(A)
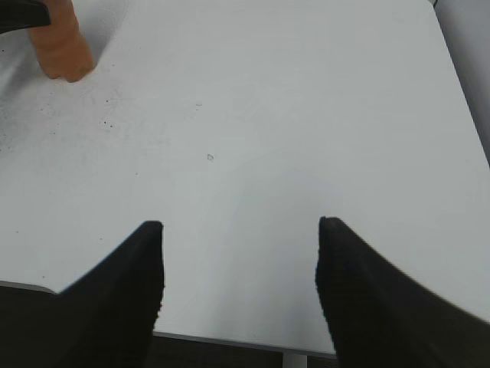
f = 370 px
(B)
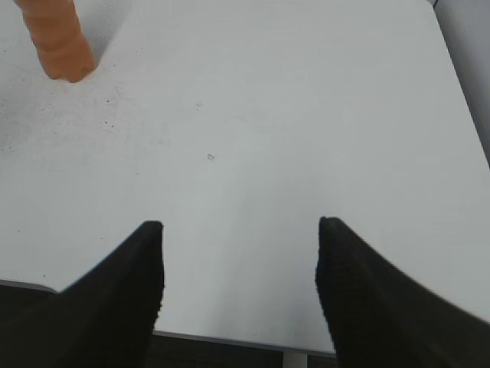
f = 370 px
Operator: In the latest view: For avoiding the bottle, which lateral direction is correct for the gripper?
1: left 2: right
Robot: 2
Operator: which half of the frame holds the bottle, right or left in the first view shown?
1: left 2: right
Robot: 1
